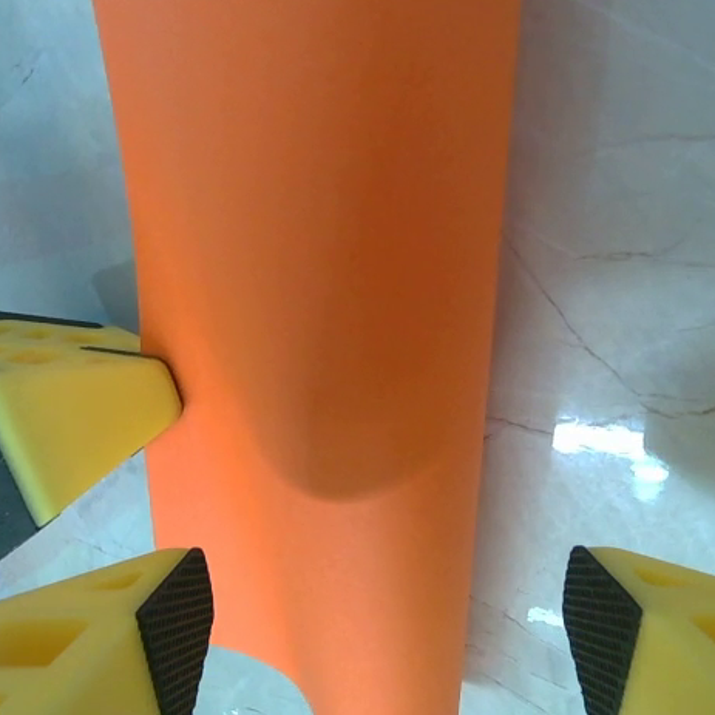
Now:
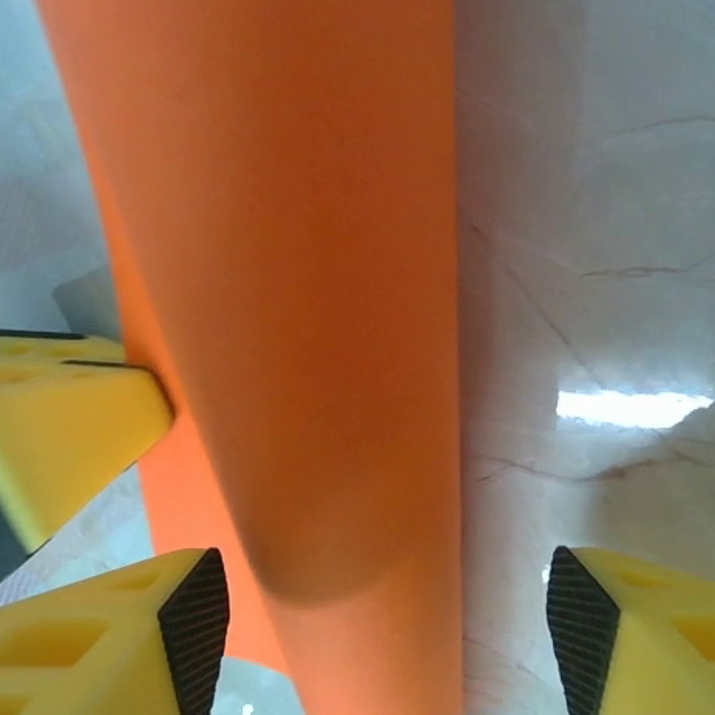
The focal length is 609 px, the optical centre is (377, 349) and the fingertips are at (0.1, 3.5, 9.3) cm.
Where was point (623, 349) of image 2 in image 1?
[606, 319]
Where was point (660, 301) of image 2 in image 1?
[637, 280]
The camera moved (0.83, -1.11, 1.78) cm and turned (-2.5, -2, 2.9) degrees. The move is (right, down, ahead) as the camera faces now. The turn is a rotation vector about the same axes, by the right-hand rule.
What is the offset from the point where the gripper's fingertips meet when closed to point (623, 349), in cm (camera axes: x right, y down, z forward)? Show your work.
Same point in image 1: (606, 319)
Lens distortion: small
Corrected for the turn = (606, 319) rotated by (2.5, 2, -2.9) degrees = (629, 279)
Shift in y = 279 - 349 = -70 px
Pixels from centre = 279 - 349 = -70 px
Depth = (focal length · move down - pixels from centre · move ahead) / shift = (609 · (-1.11) - (-70) · 1.78) / (-70) = (-675.99 - (-124.6)) / (-70) = -551.39 / (-70) = 7.9 cm
Right of the camera = (x - centre x) · depth / focal length = (623 - 377) · 7.9 / 609 = 3.2 cm
Down from the camera = (y - centre y) · depth / focal length = (349 - 349) · 7.9 / 609 = 0.0 cm
From the fingertips = (right, down, depth) - fingertips = (3.2, 0.0, 7.9) - (0.1, 3.5, 9.3) = (3.1, -3.5, -1.4) cm
Between the fingers? no
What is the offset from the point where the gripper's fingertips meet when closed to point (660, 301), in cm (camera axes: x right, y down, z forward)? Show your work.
Same point in image 1: (637, 280)
Lens distortion: small
Corrected for the turn = (637, 280) rotated by (2.5, 2, -2.9) degrees = (660, 238)
Shift in y = 238 - 301 = -63 px
Pixels from centre = 238 - 349 = -111 px
Depth = (focal length · move down - pixels from centre · move ahead) / shift = (609 · (-1.11) - (-111) · 1.78) / (-63) = (-675.99 - (-197.58)) / (-63) = -478.41 / (-63) = 7.6 cm
Right of the camera = (x - centre x) · depth / focal length = (660 - 377) · 7.6 / 609 = 3.5 cm
Down from the camera = (y - centre y) · depth / focal length = (301 - 349) · 7.6 / 609 = -0.6 cm
From the fingertips = (right, down, depth) - fingertips = (3.5, -0.6, 7.6) - (0.1, 3.5, 9.3) = (3.4, -4.1, -1.7) cm
Between the fingers? no
